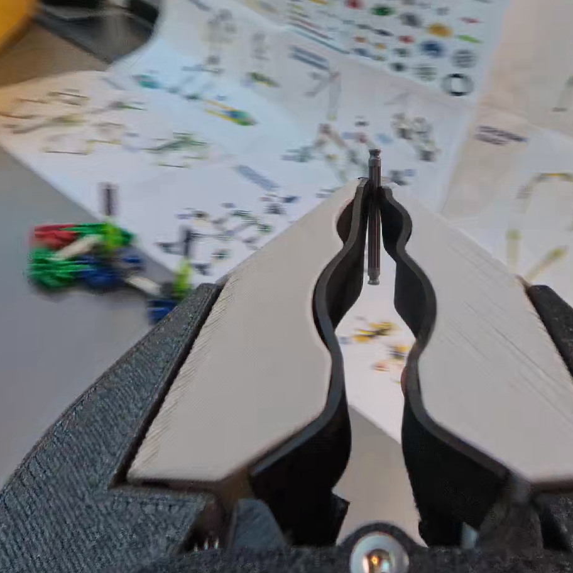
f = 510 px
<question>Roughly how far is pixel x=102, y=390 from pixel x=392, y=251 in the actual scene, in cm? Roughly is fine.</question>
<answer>roughly 8cm</answer>
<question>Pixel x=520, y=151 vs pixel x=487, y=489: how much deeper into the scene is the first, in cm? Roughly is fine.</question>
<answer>roughly 28cm</answer>
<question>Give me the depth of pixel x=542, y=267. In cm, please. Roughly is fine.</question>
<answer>roughly 35cm</answer>
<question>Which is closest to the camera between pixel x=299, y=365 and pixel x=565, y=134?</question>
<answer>pixel x=299, y=365</answer>
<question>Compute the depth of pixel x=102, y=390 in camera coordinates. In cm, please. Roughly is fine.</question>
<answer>roughly 8cm</answer>
